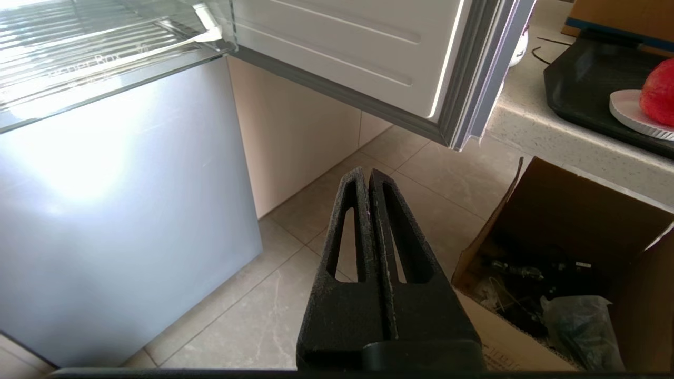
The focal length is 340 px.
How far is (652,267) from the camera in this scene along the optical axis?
952mm

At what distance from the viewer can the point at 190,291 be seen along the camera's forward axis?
1.065m

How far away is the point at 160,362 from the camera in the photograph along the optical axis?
0.999 meters

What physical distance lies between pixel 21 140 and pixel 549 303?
119.2 cm

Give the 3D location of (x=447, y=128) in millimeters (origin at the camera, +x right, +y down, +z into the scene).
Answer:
(135, -77, 423)

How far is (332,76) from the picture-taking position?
0.491 metres

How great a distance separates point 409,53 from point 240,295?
1043 millimetres

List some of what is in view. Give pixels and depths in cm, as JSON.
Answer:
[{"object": "black tray", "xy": [584, 84], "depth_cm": 48.3}, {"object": "open cardboard box", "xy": [558, 253], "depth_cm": 121.0}, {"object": "red fruit", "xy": [657, 92], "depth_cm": 39.1}, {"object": "white plate", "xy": [626, 110], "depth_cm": 41.5}]

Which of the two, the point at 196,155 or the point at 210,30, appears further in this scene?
the point at 196,155

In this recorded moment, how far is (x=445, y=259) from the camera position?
133.4 cm

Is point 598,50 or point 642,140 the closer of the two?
point 642,140

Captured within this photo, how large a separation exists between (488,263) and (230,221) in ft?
3.053

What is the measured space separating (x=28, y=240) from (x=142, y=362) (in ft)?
1.833

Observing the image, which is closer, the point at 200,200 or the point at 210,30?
the point at 210,30

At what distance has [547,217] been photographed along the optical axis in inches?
46.47

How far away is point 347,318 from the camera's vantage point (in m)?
0.072

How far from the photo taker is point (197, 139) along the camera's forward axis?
31.77 inches

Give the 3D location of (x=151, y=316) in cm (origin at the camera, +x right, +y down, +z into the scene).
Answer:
(-55.2, 36.9, 98.9)
